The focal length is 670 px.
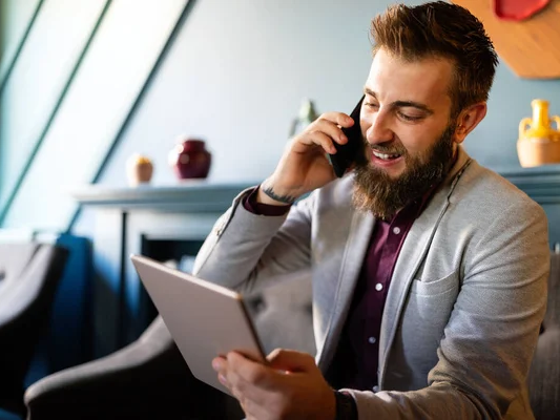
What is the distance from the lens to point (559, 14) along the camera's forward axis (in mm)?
1914

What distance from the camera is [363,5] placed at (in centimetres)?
236

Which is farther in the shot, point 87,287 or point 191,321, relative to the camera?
point 87,287

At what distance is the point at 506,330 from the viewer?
120 cm

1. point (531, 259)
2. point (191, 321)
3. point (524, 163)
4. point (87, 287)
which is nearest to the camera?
point (191, 321)

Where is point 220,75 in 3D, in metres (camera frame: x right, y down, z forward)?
(-0.25, -0.57, 2.80)

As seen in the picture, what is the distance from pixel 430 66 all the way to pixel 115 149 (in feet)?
7.04

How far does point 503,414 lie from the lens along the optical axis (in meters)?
1.22

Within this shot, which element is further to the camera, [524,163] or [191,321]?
[524,163]

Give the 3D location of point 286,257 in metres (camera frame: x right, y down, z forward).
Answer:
(0.02, 0.12, 1.64)

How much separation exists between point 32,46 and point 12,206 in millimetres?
881

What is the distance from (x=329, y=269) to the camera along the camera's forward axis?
1519 mm

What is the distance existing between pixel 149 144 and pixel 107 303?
29.1 inches

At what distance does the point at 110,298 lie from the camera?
115 inches

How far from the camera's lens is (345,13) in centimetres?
242

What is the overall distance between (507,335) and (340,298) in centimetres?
37

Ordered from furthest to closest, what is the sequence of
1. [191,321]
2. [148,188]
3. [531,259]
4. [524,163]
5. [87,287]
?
[87,287]
[148,188]
[524,163]
[531,259]
[191,321]

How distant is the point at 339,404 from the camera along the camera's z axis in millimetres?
1016

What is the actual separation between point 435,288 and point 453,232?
118mm

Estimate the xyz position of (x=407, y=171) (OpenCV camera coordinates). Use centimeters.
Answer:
(26, -8, 137)

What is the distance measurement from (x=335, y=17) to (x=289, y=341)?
3.96 ft

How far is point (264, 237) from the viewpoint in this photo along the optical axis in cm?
152

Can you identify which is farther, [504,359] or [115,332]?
[115,332]
